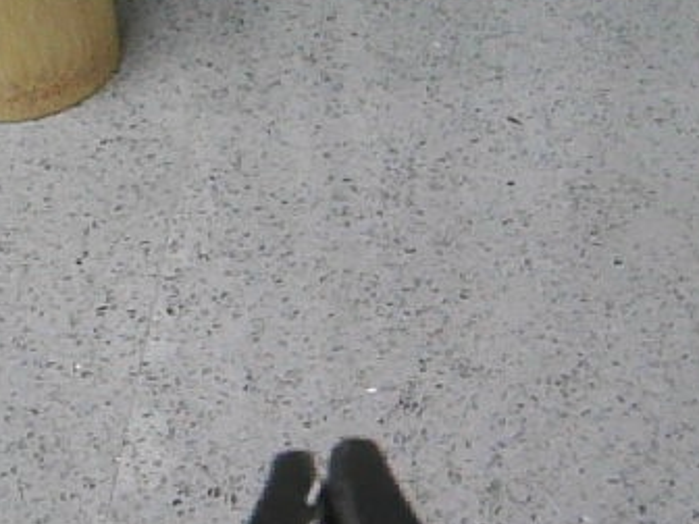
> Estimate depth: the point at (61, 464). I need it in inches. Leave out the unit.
11.4
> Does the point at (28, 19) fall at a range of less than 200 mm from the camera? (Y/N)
N
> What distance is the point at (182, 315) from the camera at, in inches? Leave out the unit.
12.8
